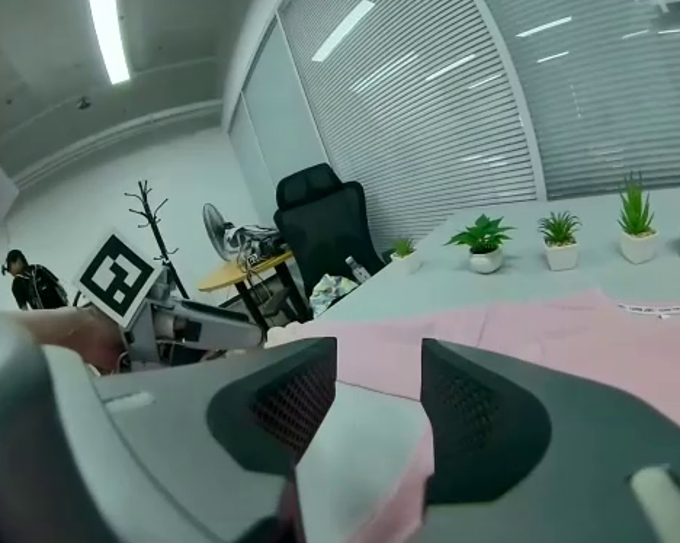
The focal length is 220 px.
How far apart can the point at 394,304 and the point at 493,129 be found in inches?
26.34

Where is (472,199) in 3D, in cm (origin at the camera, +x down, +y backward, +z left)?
(-26.9, -71.5, -51.0)

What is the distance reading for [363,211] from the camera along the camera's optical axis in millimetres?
1133

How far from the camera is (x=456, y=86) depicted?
0.519 meters

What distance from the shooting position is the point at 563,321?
0.181 m

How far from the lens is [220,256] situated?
9.306 feet

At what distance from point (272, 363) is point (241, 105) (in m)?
2.835

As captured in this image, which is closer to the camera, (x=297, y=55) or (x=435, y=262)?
(x=435, y=262)

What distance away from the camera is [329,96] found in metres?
0.998

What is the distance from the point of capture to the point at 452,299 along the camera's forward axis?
0.328 meters

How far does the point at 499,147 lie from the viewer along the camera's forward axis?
535 mm

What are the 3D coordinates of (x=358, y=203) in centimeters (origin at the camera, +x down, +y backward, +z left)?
(-35.4, -111.5, -9.0)

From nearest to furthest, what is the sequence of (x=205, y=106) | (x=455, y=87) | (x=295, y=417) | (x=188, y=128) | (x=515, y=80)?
1. (x=295, y=417)
2. (x=515, y=80)
3. (x=455, y=87)
4. (x=205, y=106)
5. (x=188, y=128)

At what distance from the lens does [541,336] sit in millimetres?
187

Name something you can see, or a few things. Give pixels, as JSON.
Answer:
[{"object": "shirt", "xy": [641, 350]}]

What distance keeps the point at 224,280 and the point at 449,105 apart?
144.5cm

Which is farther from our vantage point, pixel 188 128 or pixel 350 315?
pixel 188 128

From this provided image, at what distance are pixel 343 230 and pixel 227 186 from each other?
2.612 meters
